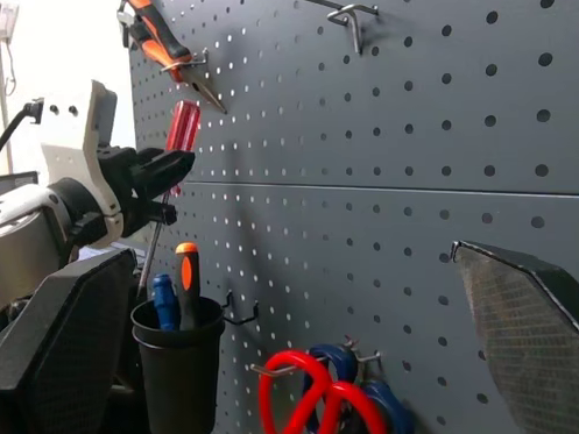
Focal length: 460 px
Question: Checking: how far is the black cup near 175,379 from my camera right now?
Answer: Roughly 15.7 inches.

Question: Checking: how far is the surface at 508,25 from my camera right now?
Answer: Roughly 8.5 inches.

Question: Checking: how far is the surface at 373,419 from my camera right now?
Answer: Roughly 10.9 inches.

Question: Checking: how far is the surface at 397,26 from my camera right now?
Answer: Roughly 10.3 inches.

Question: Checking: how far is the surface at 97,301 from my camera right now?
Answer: Roughly 3.1 inches.

